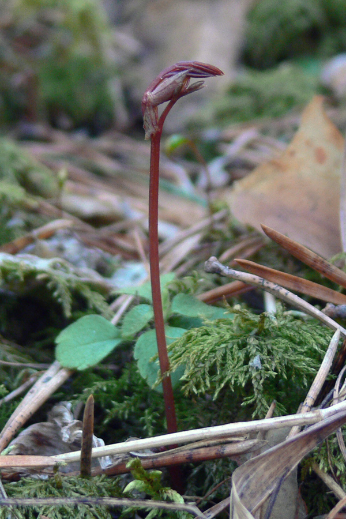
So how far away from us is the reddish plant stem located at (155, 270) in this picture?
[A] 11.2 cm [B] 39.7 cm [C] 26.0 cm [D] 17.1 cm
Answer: [A] 11.2 cm
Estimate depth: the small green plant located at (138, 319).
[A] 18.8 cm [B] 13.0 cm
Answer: [B] 13.0 cm
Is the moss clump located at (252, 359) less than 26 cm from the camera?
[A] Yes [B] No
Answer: [A] Yes
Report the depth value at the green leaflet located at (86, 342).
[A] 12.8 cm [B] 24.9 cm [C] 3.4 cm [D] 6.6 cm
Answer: [A] 12.8 cm
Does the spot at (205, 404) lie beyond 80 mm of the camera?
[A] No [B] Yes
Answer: [B] Yes
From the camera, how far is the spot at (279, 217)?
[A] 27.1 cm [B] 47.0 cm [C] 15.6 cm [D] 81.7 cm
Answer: [C] 15.6 cm
